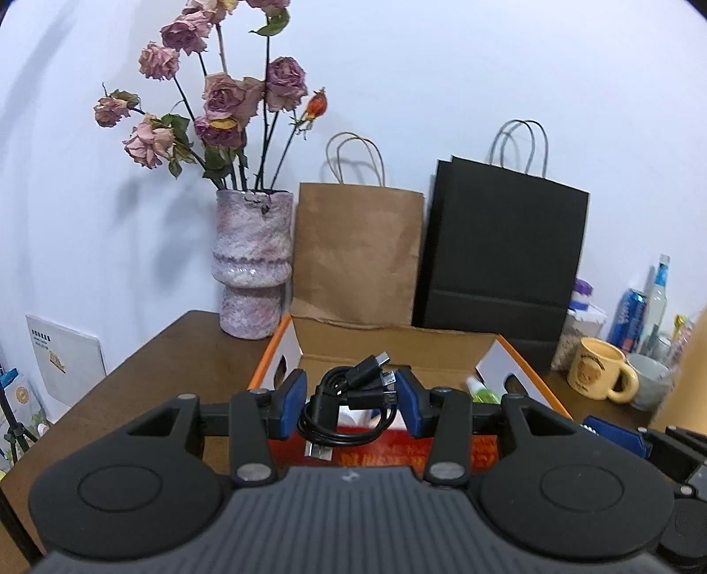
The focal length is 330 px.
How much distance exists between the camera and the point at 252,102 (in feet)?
1.15

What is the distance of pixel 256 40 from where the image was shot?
0.47m

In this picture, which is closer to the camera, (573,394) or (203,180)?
(573,394)

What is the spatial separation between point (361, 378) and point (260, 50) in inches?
24.67

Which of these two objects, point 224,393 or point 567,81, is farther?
point 567,81

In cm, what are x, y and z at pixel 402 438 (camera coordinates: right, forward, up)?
(4.4, 26.5, -12.5)

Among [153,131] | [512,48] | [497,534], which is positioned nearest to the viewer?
[497,534]

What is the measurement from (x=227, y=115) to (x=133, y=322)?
0.58 metres

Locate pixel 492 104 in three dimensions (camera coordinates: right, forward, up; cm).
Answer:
(25.7, 49.0, 34.8)

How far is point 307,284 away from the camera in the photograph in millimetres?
556

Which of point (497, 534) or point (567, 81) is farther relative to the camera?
point (567, 81)

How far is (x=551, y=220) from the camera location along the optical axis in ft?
1.44

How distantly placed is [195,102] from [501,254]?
0.62 metres

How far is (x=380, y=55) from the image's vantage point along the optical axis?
0.48 meters

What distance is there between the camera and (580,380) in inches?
17.66

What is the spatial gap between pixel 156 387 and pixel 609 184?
2.908ft

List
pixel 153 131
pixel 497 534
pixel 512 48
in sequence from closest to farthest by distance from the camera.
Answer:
pixel 497 534 < pixel 153 131 < pixel 512 48

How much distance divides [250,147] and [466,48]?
0.45 m

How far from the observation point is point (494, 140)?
1.677 ft

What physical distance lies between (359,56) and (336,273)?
0.40 m

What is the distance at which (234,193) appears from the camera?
1.452ft

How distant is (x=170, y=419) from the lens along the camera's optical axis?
0.270ft

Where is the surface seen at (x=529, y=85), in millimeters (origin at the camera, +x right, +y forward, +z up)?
(339, 469, 400)
